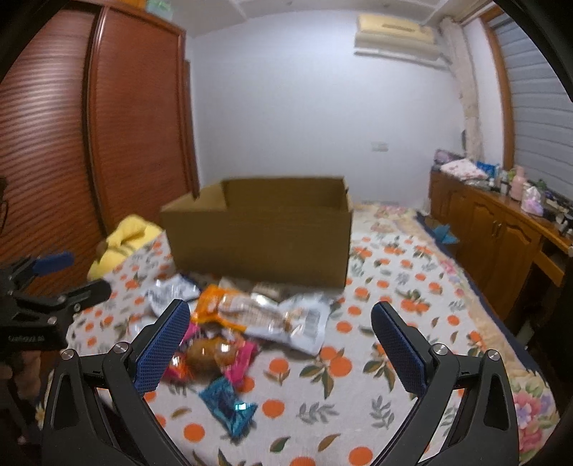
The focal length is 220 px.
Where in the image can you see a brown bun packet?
[211, 353]

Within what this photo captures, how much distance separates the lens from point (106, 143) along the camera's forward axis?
64.9 cm

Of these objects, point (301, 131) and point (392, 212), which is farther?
point (301, 131)

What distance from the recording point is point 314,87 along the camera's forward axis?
5.625ft

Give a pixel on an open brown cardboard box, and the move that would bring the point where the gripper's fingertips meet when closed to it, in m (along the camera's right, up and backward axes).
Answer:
[261, 236], offset (-0.028, 0.038, -0.173)

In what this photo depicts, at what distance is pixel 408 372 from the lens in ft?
0.202

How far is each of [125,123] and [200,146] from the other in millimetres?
1538

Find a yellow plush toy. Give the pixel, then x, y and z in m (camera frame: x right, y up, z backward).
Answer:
(124, 239), at (-0.554, -0.007, -0.637)

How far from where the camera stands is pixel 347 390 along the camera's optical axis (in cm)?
16.8

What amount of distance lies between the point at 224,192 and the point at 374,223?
3.177 feet

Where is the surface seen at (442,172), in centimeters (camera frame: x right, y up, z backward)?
(140.4, 56.6, -148.7)

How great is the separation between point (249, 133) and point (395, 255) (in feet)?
6.701

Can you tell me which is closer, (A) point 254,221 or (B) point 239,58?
(A) point 254,221

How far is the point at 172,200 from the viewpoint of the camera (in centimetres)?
115.9

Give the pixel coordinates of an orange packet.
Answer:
(211, 304)

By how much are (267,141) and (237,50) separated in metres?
1.098

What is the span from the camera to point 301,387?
0.582 feet

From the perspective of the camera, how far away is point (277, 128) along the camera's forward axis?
6.450 ft

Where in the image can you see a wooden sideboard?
(494, 233)

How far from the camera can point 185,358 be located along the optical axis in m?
0.186

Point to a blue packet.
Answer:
(229,407)

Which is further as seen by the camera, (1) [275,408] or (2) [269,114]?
(2) [269,114]

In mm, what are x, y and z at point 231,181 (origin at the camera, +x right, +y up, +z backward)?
(-123, 139, -522)
